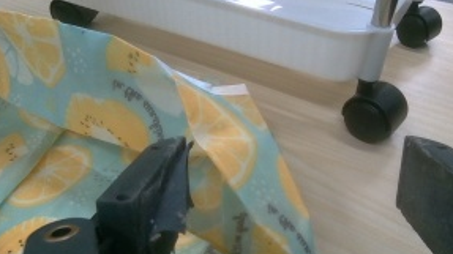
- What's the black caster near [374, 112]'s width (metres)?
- Approximately 0.036 metres.
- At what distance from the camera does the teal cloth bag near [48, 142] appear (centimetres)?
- Estimated at 21.4 centimetres.
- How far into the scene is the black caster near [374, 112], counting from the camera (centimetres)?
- Its depth is about 21.7 centimetres.
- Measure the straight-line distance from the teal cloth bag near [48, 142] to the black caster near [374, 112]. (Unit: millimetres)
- Best guess: 206 millimetres.
